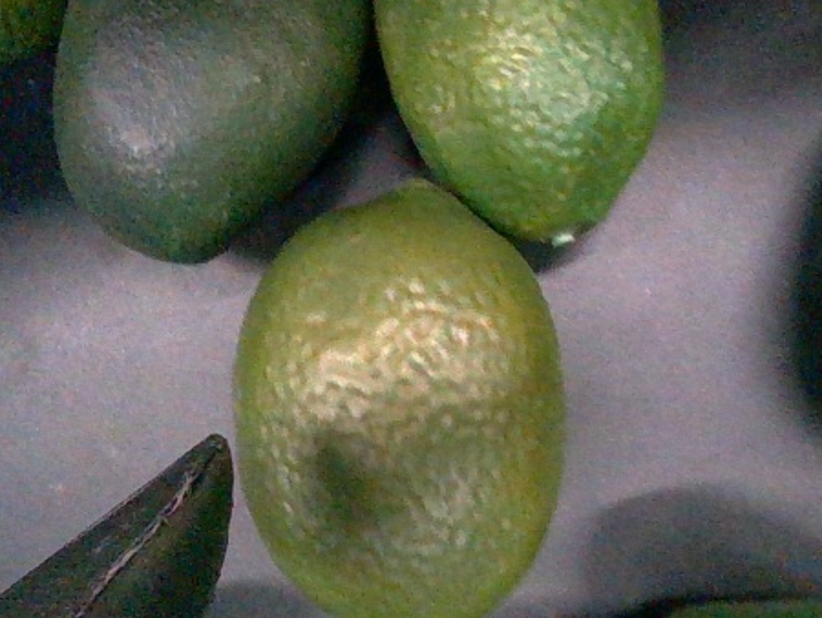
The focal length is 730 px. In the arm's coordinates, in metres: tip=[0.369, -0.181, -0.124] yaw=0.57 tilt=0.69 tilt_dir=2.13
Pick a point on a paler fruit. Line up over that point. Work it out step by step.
Paler fruit: pixel (397, 406)
Where the gripper would land: (511, 459)
Gap right in the image ~ -0.019 m
Gap up in the image ~ 0.009 m
Image right, in the arm's axes = (cos(yaw), sin(yaw)) = (cos(0.57), sin(0.57)) = (0.842, 0.540)
Image up, in the arm's axes = (-sin(yaw), cos(yaw)) = (-0.540, 0.842)
Move = gap right * image right + gap up * image up = -0.019 * (0.842, 0.540) + 0.009 * (-0.540, 0.842) = (-0.021, -0.003) m
Goal = tip + move = (0.369, -0.181) + (-0.021, -0.003) = (0.348, -0.184) m
Distance to move = sqrt((-0.021)**2 + (-0.003)**2) = 0.021 m
Lined up before moving (within 0.02 m)? 0.021 >= 0.02, so no
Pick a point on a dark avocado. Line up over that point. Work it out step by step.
Dark avocado: pixel (205, 59)
Where the gripper would land: (511, 459)
Gap right in the image ~ -0.057 m
Gap up in the image ~ 0.071 m
Image right, in the arm's axes = (cos(yaw), sin(yaw)) = (cos(0.57), sin(0.57)) = (0.842, 0.540)
Image up, in the arm's axes = (-sin(yaw), cos(yaw)) = (-0.540, 0.842)
Move = gap right * image right + gap up * image up = -0.057 * (0.842, 0.540) + 0.071 * (-0.540, 0.842) = (-0.086, 0.029) m
Goal = tip + move = (0.369, -0.181) + (-0.086, 0.029) = (0.283, -0.152) m
Distance to move = sqrt((-0.086)**2 + 0.029**2) = 0.091 m
Lined up before moving (within 0.02 m)? 0.091 >= 0.02, so no
